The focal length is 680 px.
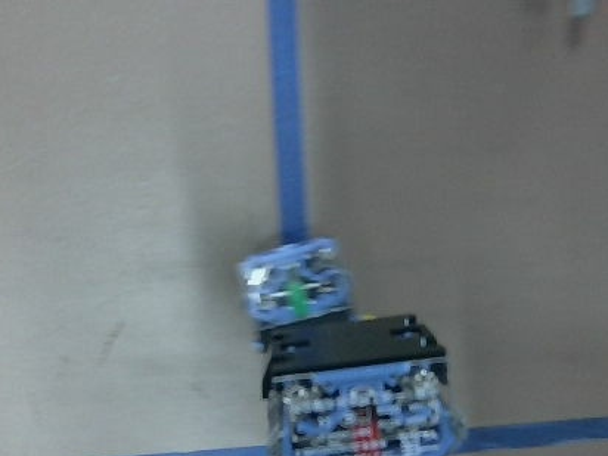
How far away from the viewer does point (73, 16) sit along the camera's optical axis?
0.238 metres

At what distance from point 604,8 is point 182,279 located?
178 millimetres

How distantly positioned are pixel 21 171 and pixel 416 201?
5.56 inches

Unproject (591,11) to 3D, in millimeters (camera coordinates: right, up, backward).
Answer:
(101, 76, -246)

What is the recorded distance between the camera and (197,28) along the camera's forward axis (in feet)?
0.790

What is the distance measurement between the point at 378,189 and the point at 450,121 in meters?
0.035

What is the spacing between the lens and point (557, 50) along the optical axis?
0.812ft

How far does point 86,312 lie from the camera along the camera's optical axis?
24.8 cm

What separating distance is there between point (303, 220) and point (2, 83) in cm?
11.5

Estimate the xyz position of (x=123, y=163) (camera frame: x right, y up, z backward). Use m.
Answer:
(-0.064, 0.023, -0.244)

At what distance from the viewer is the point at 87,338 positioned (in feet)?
0.816

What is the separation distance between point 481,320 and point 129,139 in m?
0.145

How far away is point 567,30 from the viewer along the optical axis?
24.7 centimetres

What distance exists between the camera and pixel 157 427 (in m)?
0.253

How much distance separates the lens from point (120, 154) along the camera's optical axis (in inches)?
9.59

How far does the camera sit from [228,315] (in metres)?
0.250

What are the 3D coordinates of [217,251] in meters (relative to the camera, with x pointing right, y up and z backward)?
(-0.031, -0.009, -0.248)

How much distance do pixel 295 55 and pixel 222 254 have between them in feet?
0.246
